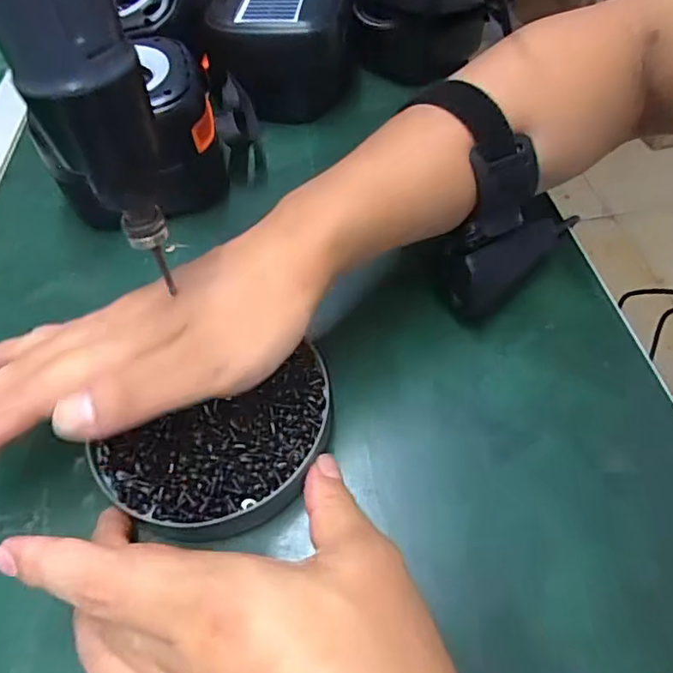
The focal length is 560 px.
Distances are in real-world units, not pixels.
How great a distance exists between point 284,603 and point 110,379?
99mm

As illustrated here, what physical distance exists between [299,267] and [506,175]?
115mm

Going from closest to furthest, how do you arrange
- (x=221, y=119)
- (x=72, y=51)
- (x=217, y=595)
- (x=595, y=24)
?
(x=72, y=51)
(x=217, y=595)
(x=595, y=24)
(x=221, y=119)

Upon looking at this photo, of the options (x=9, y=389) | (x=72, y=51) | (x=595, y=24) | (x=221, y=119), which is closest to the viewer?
(x=72, y=51)

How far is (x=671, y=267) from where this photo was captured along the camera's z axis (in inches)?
48.40

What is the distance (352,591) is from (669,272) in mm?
1300

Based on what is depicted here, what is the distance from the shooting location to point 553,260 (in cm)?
33.7

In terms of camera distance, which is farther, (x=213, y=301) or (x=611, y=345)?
(x=611, y=345)

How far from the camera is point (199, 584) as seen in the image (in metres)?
0.187

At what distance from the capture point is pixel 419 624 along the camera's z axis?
0.643 ft

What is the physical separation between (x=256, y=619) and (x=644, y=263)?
1303 mm

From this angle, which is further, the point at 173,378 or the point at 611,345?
the point at 611,345

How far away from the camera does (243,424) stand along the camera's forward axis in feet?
0.889

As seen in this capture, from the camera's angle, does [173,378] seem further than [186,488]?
No

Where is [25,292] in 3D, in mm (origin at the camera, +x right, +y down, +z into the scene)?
(-194, -29, 351)

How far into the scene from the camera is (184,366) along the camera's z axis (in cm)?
20.8

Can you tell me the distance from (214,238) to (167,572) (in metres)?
0.234

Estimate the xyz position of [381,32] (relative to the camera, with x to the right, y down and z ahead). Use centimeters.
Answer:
(3.7, -25.1, 43.3)

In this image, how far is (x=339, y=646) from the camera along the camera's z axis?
0.600 ft

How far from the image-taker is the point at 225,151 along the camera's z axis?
375 mm

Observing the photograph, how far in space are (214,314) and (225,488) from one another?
8.2cm

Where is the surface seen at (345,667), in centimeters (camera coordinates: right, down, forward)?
(0.3, 9.7, 18.0)

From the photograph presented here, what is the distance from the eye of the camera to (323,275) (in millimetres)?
242
